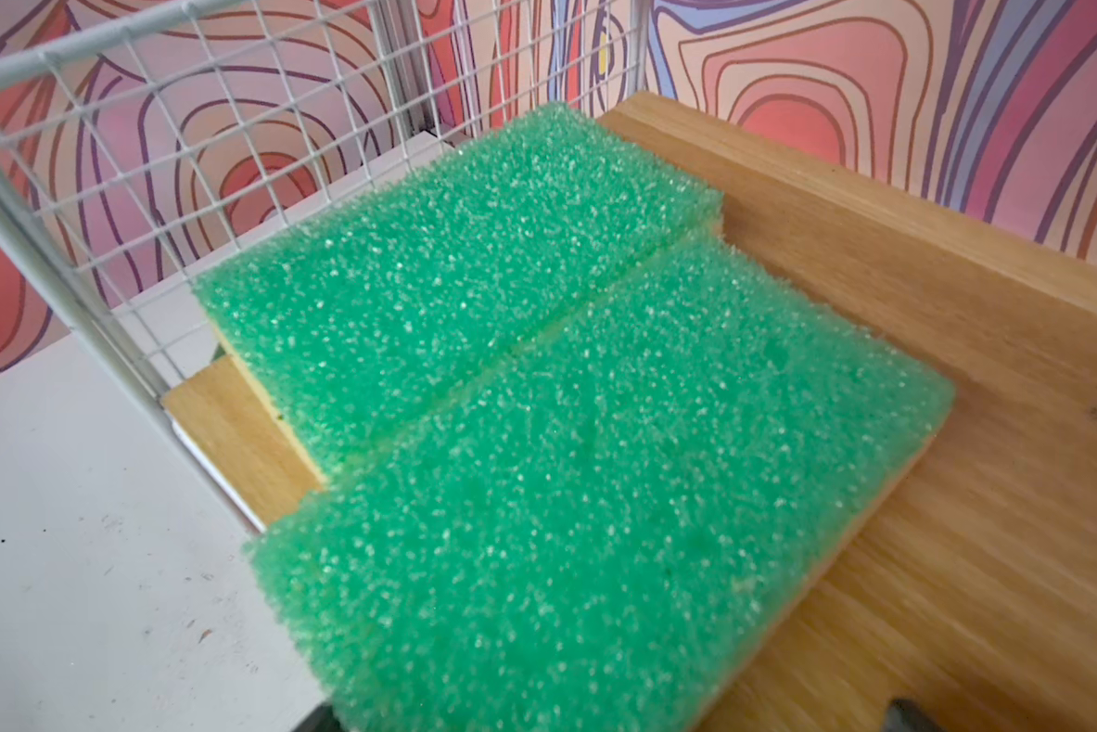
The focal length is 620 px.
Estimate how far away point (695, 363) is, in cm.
12.5
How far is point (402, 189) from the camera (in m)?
0.161
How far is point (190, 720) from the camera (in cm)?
33.7
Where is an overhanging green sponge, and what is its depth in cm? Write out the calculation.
Pixel: (533, 586)
Endpoints: (421, 422), (728, 676)
Apparent size = sqrt((728 - 421)**2 + (676 - 422)**2) = 398 px
Actual size ~ 6.7 cm
Depth = focal length * actual size / apparent size = 620 * 6.7 / 398 = 10.4 cm
